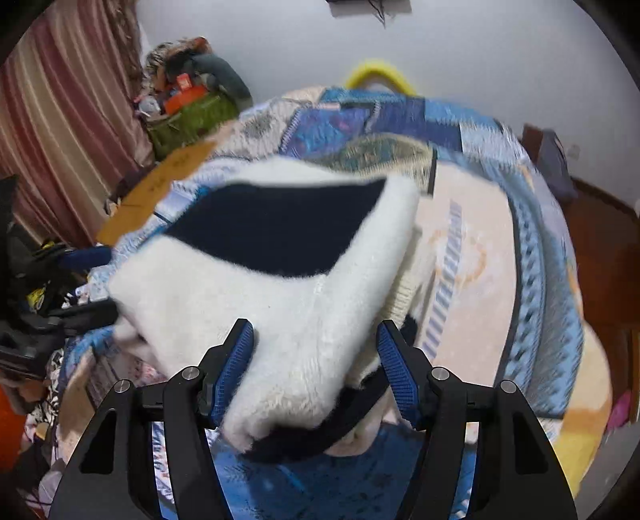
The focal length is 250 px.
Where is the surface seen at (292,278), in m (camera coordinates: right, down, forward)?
(-0.010, 0.006, 0.125)

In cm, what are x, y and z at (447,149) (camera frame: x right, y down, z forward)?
(24.9, -21.6, 37.0)

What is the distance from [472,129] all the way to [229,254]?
54.6 cm

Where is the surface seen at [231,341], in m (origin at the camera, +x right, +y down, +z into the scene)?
(-0.032, 0.030, 0.091)

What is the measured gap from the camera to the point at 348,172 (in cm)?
27.9

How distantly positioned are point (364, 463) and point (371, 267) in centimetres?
12.2

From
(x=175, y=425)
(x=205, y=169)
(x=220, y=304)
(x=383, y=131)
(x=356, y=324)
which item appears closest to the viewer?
(x=175, y=425)

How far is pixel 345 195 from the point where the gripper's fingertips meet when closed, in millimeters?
91

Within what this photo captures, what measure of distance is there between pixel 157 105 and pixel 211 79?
1.601 feet

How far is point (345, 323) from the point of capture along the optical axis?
0.097 metres

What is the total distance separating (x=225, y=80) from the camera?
1.169 m

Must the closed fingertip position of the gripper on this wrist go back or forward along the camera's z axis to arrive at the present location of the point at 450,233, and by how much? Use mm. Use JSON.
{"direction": "forward", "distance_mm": 65}

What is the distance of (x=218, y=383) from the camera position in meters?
0.069

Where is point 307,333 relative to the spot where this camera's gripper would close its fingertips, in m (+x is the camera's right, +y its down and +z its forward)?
(-0.003, -0.009, -0.031)

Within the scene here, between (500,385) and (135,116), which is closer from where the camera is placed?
(500,385)

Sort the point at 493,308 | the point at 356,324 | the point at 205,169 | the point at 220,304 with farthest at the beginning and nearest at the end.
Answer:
the point at 205,169, the point at 493,308, the point at 220,304, the point at 356,324

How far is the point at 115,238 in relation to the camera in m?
0.543

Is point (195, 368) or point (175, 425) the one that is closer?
point (175, 425)

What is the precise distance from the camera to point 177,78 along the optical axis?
101.3 cm

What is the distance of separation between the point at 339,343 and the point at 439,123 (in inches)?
21.58

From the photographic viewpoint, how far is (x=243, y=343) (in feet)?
0.309

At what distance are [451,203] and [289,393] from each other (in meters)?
0.233

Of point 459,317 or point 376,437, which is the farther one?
point 459,317

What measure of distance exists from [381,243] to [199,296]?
4.07 inches

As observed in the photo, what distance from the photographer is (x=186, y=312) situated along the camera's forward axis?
12.7 centimetres

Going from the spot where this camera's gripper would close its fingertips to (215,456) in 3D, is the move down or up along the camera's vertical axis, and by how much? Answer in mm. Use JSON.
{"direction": "down", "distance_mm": 84}

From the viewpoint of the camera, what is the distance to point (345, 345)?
0.305 feet
